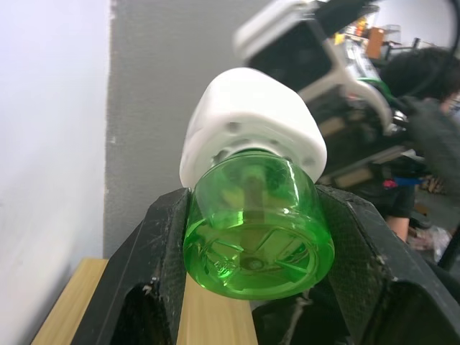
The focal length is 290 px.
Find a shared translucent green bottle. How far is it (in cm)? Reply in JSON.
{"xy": [257, 244], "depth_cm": 7.8}
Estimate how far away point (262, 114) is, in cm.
9.6
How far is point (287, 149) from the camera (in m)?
0.102
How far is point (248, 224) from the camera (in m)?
0.073
